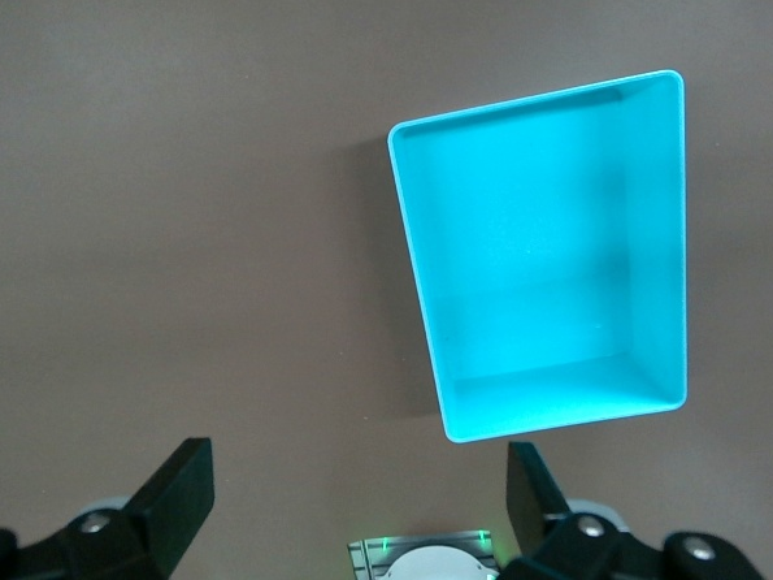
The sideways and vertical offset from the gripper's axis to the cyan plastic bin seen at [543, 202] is 6.6 in to the right and 3.5 in up.
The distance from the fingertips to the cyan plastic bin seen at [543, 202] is 16.6 in.
